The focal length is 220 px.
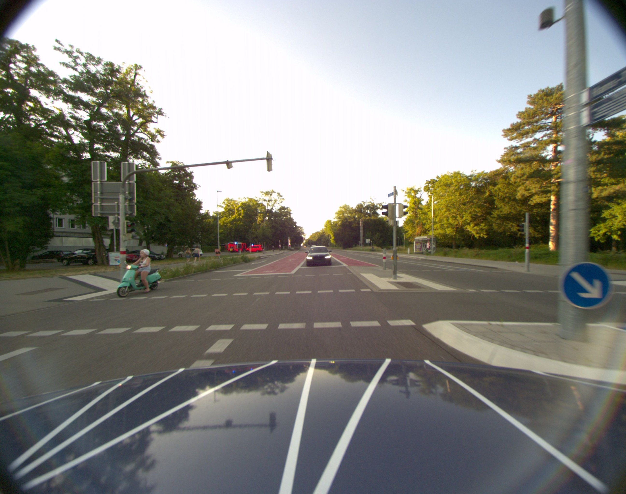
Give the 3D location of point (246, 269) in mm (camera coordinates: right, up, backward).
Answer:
(-5300, -1565, -17281)

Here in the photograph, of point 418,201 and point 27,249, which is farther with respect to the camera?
point 418,201

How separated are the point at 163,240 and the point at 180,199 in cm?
613

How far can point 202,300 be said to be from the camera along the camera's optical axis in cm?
725

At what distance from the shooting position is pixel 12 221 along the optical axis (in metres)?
14.3

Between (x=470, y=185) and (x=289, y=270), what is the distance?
4474 cm

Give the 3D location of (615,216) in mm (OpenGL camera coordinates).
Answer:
(43522, 4767, -31796)

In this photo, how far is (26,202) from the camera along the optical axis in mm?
13930

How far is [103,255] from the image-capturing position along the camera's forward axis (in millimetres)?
18687

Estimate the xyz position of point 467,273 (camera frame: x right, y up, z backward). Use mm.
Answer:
(8819, -1394, -12670)

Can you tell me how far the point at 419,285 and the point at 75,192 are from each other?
77.0 feet

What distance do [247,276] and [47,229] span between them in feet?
56.8

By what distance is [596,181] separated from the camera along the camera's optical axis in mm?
34334

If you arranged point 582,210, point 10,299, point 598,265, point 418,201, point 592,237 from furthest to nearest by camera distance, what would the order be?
point 418,201 > point 592,237 > point 582,210 > point 598,265 > point 10,299

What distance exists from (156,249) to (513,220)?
73850 millimetres

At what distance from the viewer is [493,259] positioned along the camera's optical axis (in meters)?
20.8

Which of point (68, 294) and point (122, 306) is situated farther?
point (68, 294)

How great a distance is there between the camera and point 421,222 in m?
52.4

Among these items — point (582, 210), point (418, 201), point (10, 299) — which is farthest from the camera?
point (418, 201)

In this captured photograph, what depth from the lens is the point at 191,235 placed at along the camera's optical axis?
28241 millimetres

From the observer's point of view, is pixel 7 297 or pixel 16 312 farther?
pixel 7 297

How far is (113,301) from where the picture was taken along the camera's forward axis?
303 inches

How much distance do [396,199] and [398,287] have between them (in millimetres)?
3560
